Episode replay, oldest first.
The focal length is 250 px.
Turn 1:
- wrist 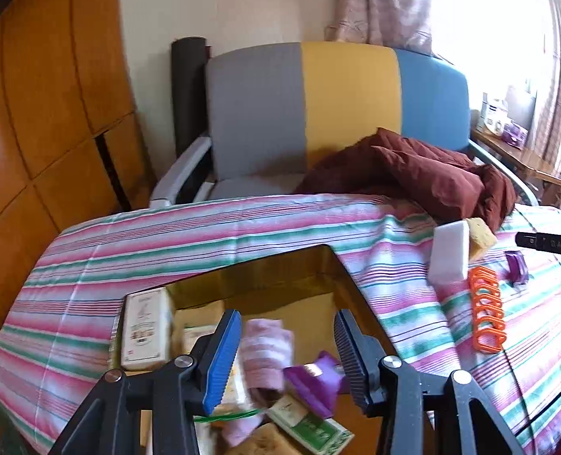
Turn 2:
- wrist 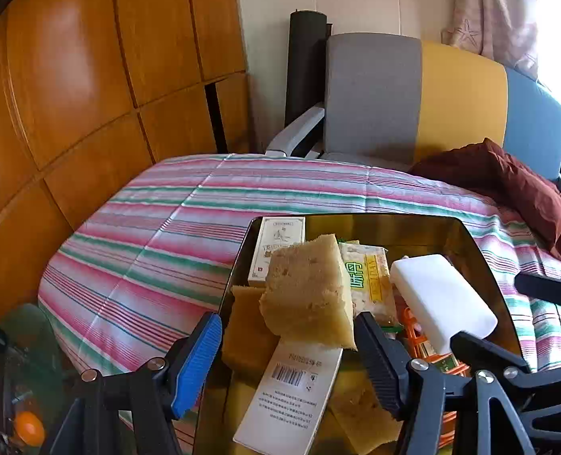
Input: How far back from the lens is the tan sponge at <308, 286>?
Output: 16.1 cm
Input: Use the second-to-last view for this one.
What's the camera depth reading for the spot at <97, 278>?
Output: 34.6 cm
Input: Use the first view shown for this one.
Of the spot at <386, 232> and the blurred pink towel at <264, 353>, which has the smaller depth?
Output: The blurred pink towel at <264, 353>
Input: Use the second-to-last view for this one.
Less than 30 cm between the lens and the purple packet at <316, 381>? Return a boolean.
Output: True
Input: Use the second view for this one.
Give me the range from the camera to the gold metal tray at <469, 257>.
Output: 22.6 cm
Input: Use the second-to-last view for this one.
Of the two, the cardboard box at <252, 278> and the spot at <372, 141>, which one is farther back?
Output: The spot at <372, 141>
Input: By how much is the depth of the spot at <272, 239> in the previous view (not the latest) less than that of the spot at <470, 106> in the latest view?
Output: 24.7 cm
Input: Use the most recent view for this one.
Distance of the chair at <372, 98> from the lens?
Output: 81.2 cm
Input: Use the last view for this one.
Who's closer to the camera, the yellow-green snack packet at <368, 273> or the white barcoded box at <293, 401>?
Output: The white barcoded box
